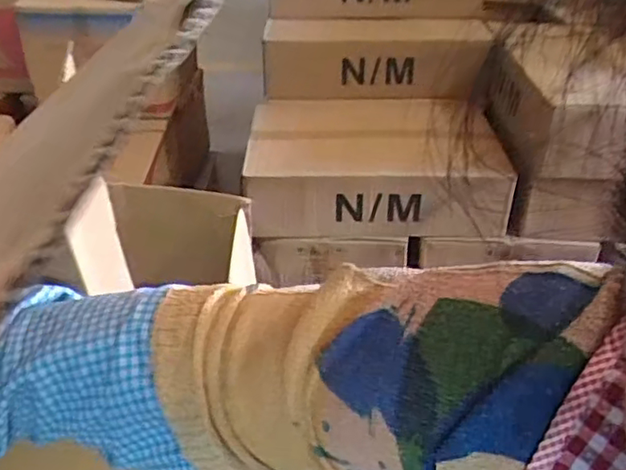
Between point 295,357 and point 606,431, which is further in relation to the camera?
point 295,357

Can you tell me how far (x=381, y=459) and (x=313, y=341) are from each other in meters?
0.064

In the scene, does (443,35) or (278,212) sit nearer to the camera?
(278,212)

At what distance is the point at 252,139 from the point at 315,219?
293mm

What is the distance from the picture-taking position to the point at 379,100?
187.1 cm

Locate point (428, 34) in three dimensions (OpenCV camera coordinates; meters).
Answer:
(0.396, -0.685, 2.100)

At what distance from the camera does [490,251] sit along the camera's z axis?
5.301 ft

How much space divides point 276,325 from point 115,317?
0.109 metres

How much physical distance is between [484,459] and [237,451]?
0.147 meters

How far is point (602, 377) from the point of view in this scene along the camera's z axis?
8.66 inches

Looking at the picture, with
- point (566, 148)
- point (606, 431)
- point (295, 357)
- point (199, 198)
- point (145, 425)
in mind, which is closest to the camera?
point (606, 431)

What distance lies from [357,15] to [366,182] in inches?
31.75

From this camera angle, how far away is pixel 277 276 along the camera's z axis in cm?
165.8

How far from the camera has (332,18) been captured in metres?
2.049

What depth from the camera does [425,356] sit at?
26.4 centimetres

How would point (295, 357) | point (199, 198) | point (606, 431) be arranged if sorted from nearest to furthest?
1. point (606, 431)
2. point (295, 357)
3. point (199, 198)

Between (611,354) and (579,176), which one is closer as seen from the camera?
(611,354)

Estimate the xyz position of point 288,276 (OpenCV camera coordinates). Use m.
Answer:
(-0.068, 0.113, 1.678)

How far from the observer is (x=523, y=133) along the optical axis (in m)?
1.708

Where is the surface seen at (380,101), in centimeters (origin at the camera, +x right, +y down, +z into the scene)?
(20.5, -40.6, 186.5)

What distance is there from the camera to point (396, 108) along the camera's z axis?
6.017 ft

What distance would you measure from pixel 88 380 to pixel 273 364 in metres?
0.123

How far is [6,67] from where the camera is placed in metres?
2.264
